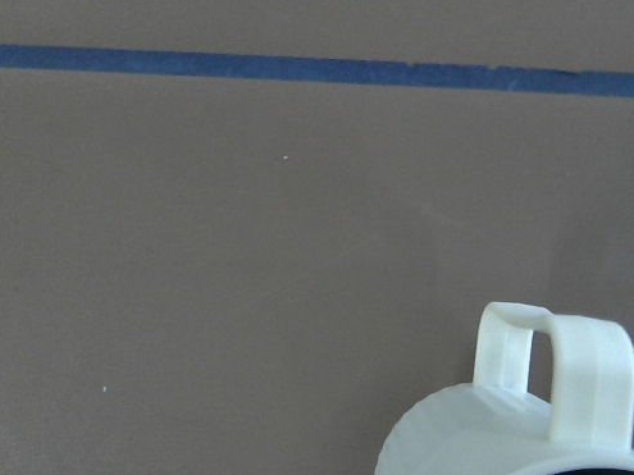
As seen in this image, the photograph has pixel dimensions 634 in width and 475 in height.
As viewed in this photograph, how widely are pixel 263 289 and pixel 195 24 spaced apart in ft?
0.378

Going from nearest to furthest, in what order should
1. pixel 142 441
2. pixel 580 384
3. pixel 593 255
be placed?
pixel 580 384, pixel 593 255, pixel 142 441

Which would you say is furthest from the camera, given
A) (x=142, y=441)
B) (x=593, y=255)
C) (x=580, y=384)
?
(x=142, y=441)

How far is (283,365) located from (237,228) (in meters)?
0.062

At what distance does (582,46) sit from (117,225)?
0.208m

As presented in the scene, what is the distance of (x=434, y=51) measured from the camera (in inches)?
9.71

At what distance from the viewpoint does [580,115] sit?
24.0cm

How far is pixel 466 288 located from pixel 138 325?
14.1 centimetres

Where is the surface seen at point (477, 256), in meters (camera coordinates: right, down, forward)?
(0.067, 0.008, 0.245)

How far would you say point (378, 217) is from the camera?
0.250 metres

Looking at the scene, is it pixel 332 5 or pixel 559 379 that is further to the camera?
pixel 332 5

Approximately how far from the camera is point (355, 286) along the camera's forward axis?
0.823ft

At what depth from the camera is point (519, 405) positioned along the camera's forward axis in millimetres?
206

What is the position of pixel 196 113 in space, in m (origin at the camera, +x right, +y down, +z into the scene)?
(-0.051, -0.052, 0.258)

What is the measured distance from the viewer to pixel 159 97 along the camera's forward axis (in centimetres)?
25.9

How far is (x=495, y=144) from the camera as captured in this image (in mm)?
244

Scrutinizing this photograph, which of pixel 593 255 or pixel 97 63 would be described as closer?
pixel 593 255

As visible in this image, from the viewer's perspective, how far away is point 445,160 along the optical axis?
0.246 metres

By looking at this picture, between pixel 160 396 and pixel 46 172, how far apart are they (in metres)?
0.109

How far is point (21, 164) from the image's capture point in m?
0.266

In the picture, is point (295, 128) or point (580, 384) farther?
point (295, 128)

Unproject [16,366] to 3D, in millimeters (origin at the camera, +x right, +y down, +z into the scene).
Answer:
(-132, 57, 267)

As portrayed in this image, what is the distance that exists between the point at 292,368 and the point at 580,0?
0.193 m
